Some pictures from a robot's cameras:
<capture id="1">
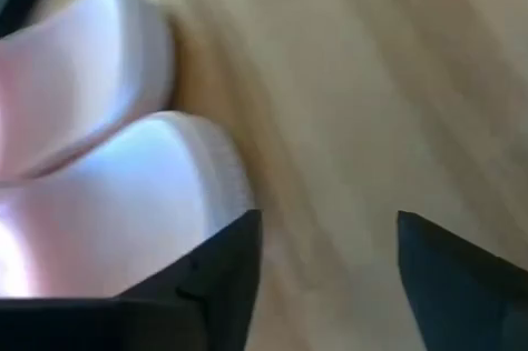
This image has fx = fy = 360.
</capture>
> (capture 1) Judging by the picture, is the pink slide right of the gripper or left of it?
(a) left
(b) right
a
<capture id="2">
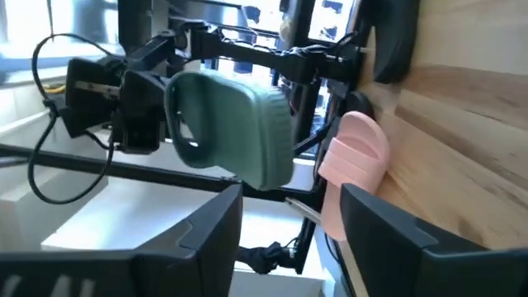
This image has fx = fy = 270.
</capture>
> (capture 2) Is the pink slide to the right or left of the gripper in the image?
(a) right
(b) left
a
